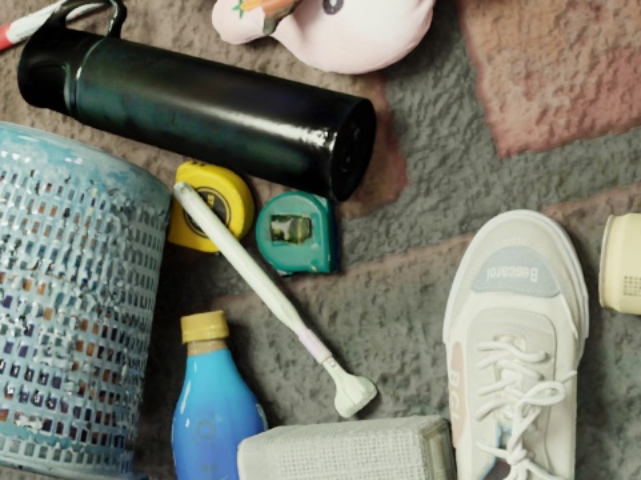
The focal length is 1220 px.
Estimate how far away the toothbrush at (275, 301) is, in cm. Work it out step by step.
Opposite edges: (173, 196), (367, 406)
Physical size across the line of sight ~ 18.6 cm
Apparent size = sqrt((367 - 173)**2 + (406 - 196)**2) = 286 px
Distance = focal length * physical size / apparent size = 1220 * 18.6 / 286 = 79.3 cm
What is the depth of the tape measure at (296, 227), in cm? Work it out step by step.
Opposite edges: (294, 190), (294, 274)
Physical size across the line of sight ~ 5.5 cm
Apparent size = 274 - 190 = 84 px
Distance = focal length * physical size / apparent size = 1220 * 5.5 / 84 = 79.9 cm
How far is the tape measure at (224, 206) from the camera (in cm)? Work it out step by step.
Opposite edges: (209, 164), (209, 253)
Physical size across the line of sight ~ 6.0 cm
Apparent size = 253 - 164 = 89 px
Distance = focal length * physical size / apparent size = 1220 * 6.0 / 89 = 82.2 cm
